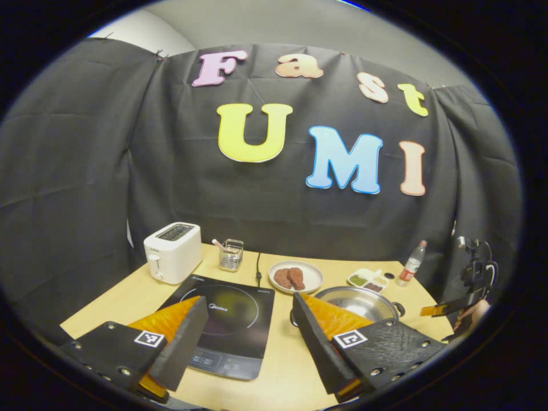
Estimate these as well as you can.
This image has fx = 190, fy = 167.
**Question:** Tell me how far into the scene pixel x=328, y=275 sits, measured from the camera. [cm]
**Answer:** approximately 71.2 cm

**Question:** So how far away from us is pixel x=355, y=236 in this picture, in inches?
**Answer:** approximately 34.9 in

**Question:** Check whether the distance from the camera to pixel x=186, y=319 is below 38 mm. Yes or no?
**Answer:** no

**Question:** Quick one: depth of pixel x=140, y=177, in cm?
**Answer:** approximately 82.1 cm

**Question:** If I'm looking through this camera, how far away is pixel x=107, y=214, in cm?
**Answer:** approximately 61.8 cm

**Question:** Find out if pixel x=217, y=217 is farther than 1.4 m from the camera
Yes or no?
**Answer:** no

